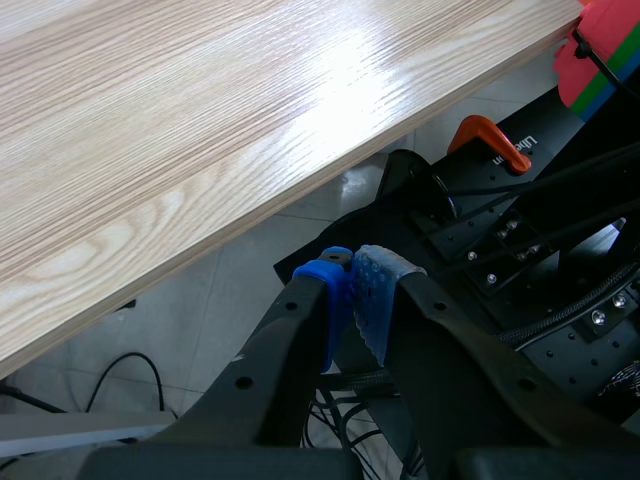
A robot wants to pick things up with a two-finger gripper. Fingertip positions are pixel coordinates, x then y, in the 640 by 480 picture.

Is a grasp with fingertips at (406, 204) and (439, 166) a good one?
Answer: Yes

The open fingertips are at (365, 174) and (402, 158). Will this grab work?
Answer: No

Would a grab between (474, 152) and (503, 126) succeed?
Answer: Yes

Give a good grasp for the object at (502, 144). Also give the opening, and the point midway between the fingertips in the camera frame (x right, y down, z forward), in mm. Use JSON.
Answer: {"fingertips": [[481, 155], [500, 126]], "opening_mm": 51, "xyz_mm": [207, -133, 482]}

